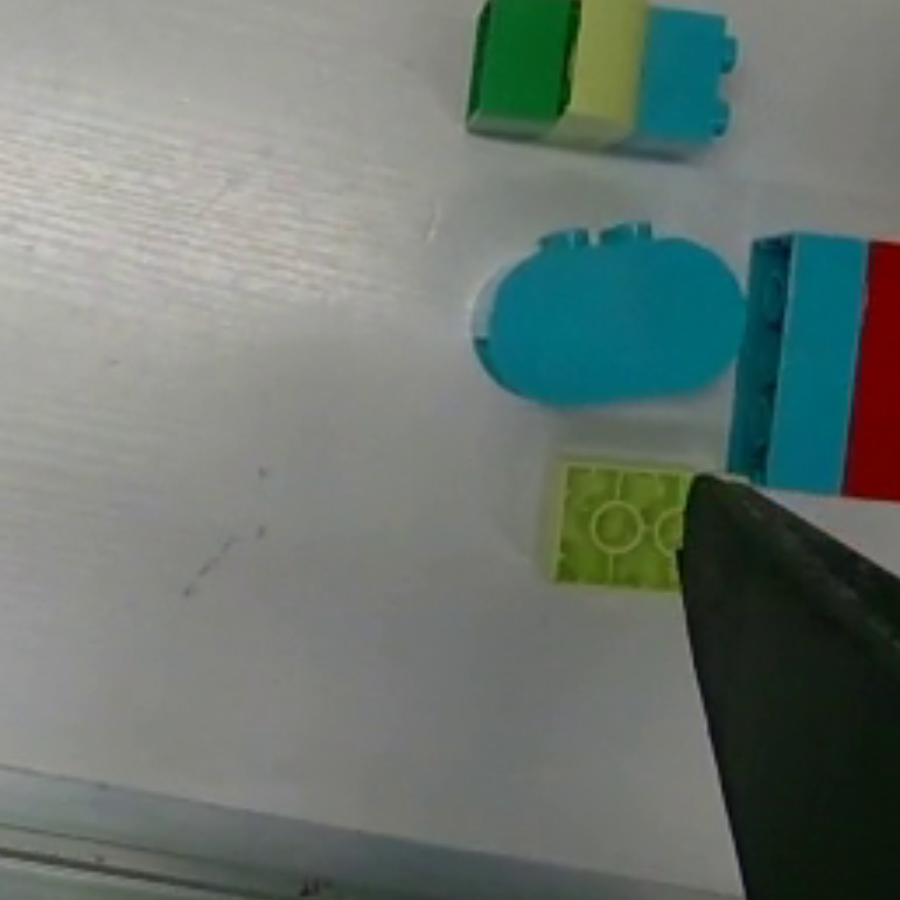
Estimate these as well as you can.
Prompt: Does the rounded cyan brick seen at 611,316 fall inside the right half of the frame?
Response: yes

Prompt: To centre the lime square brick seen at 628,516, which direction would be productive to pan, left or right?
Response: right

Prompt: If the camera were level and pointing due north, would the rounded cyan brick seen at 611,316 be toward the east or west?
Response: east

